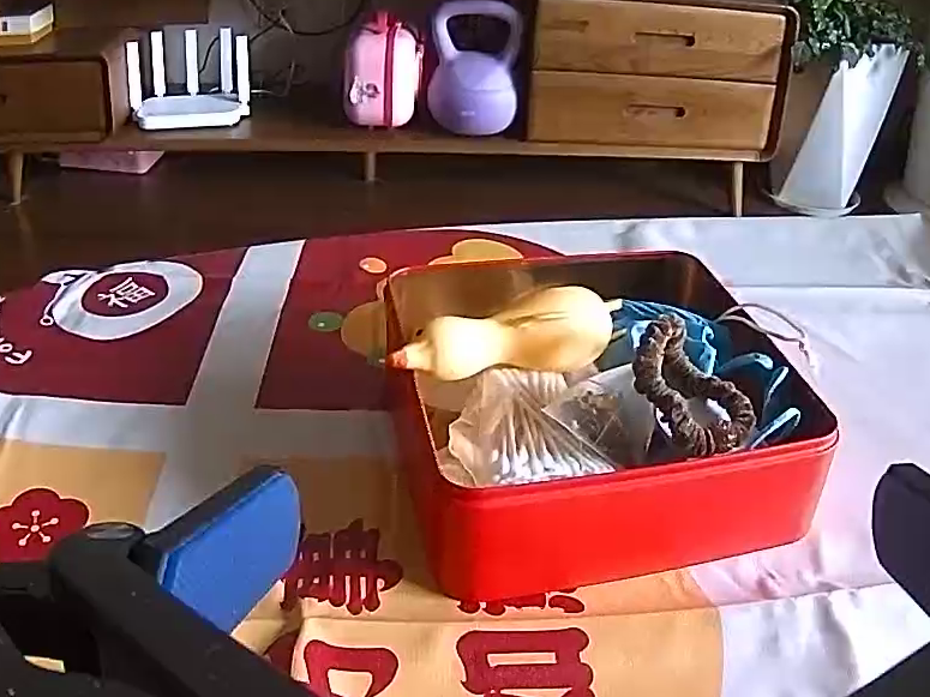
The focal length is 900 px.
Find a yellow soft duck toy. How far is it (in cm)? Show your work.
Location: (514, 342)
Edge pixels: (409, 340), (613, 325)
Span in pixels = √((613 − 409)² + (340 − 325)²) = 205 px
Physical span ≈ 9.2 cm
Depth = focal length × physical span / span in pixels = 900 × 9.2 / 205 = 40.4 cm
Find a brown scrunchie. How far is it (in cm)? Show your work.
Location: (700, 390)
Edge pixels: (640, 340), (734, 448)
Span in pixels = √((734 − 640)² + (448 − 340)²) = 143 px
Physical span ≈ 6.1 cm
Depth = focal length × physical span / span in pixels = 900 × 6.1 / 143 = 38.4 cm
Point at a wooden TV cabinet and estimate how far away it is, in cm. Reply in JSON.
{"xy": [659, 37], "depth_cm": 166.8}
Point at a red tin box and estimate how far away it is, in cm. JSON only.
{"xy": [622, 522], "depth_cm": 34.9}
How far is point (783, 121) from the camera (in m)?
1.81
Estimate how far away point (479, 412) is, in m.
0.38
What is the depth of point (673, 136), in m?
1.77
